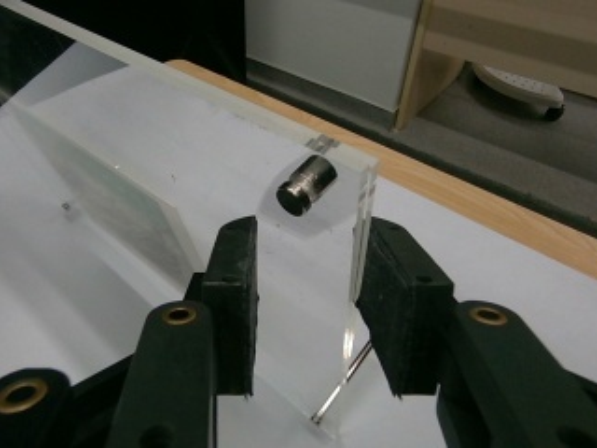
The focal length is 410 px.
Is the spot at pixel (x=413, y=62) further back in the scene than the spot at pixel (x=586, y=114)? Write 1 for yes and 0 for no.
0
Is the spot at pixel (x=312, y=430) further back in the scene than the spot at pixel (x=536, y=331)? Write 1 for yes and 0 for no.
0
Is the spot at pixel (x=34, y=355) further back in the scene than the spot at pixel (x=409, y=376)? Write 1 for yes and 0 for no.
1
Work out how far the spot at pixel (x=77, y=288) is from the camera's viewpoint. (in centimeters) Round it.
33 centimeters
